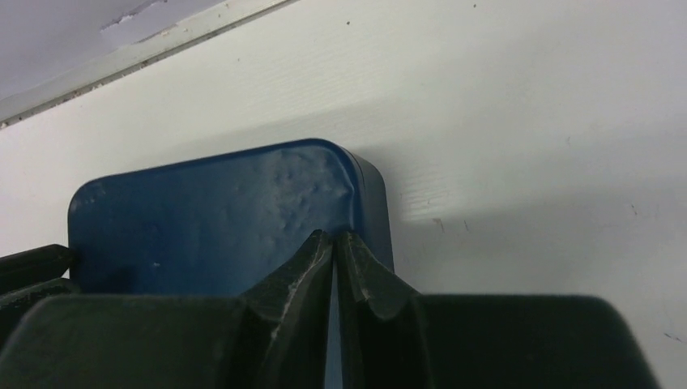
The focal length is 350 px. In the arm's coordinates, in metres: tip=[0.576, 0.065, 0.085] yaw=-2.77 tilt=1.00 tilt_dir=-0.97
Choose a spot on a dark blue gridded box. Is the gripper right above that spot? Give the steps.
Dark blue gridded box: at (187, 227)
Going straight down, the gripper lands at: (333, 237)
Gap right in the picture ~ -0.082 m
Gap up in the picture ~ 0.004 m
Picture right, in the arm's axes = (cos(yaw), sin(yaw)) = (cos(-2.77), sin(-2.77)) = (-0.932, -0.363)
Picture up, in the arm's axes = (-sin(yaw), cos(yaw)) = (0.363, -0.932)
Move = gap right * picture right + gap up * picture up = -0.082 * (-0.932, -0.363) + 0.004 * (0.363, -0.932) = (0.078, 0.026) m
Goal = tip + move = (0.576, 0.065) + (0.078, 0.026) = (0.654, 0.091) m
Distance to move = sqrt(0.078**2 + 0.026**2) = 0.082 m
Lined up (within 0.02 m)? 0.082 >= 0.02, so no
